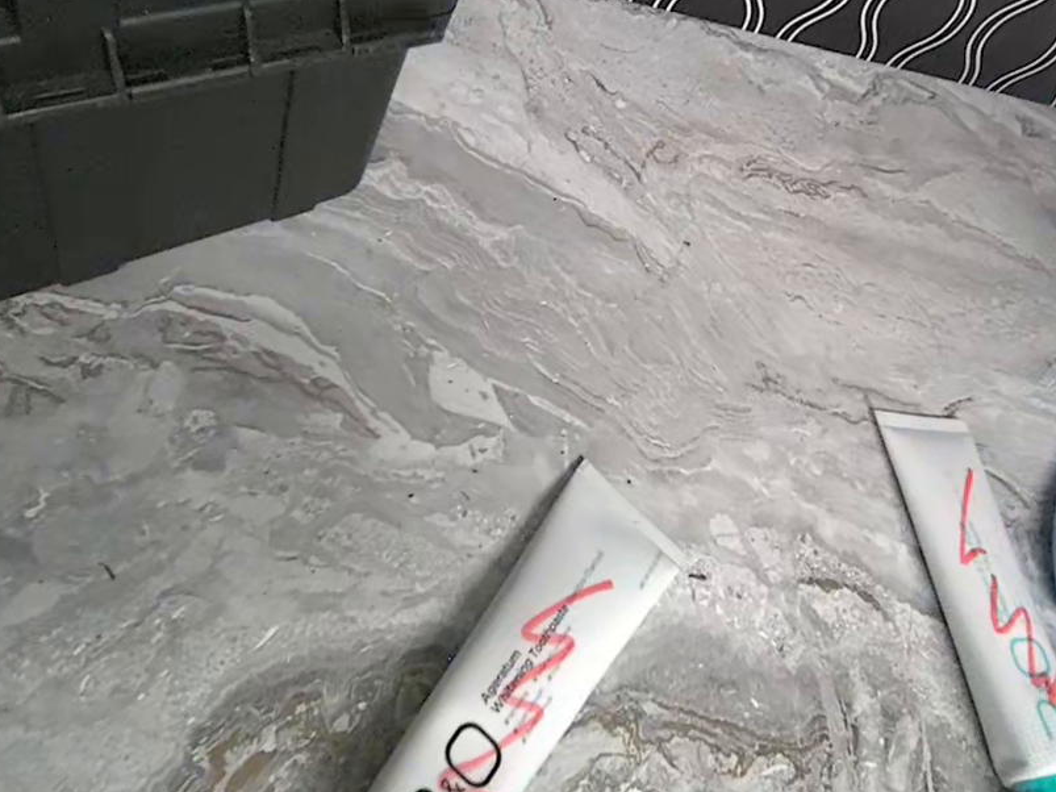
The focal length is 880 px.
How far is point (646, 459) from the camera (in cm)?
33.7
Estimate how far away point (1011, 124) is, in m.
0.564
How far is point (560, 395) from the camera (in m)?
0.336
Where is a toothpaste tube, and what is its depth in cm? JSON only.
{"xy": [599, 567], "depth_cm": 29.3}
